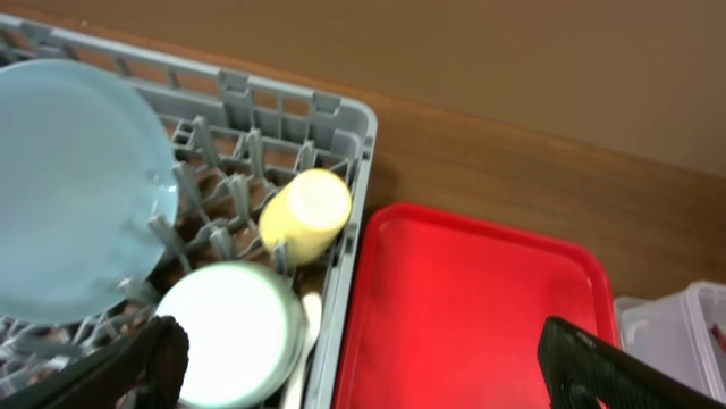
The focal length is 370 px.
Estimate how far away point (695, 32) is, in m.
0.384
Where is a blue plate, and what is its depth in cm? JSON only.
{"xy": [68, 186], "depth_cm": 27.4}
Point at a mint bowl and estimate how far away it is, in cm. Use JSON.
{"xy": [227, 334], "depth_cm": 26.4}
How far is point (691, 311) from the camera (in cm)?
33.7
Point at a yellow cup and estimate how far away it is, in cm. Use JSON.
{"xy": [306, 214], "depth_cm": 30.4}
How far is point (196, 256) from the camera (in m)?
0.375
